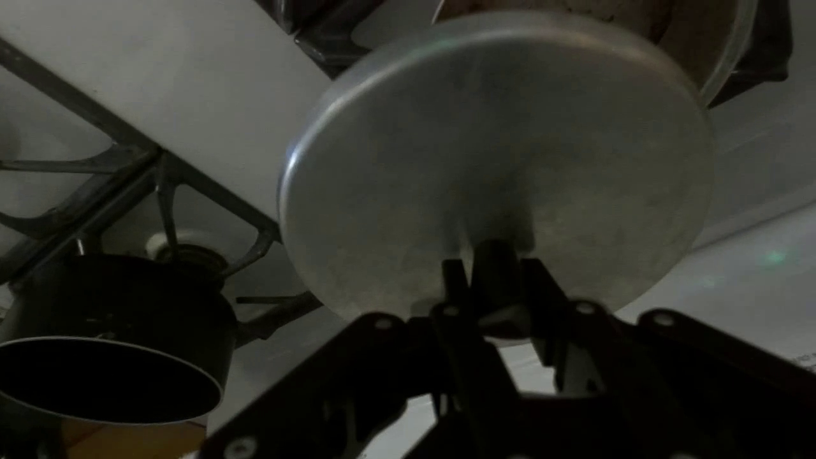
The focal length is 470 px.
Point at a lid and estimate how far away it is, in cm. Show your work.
Pixel: (497, 149)
Edges: (283, 170), (713, 154)
Span in the image = √((713 - 283)² + (170 - 154)²) = 430 px
Actual span ≈ 13.5 cm
Distance from the camera = focal length × actual span / span in the image = 470 × 13.5 / 430 = 14.8 cm
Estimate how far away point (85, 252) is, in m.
0.40
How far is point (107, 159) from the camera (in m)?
0.34
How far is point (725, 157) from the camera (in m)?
0.40
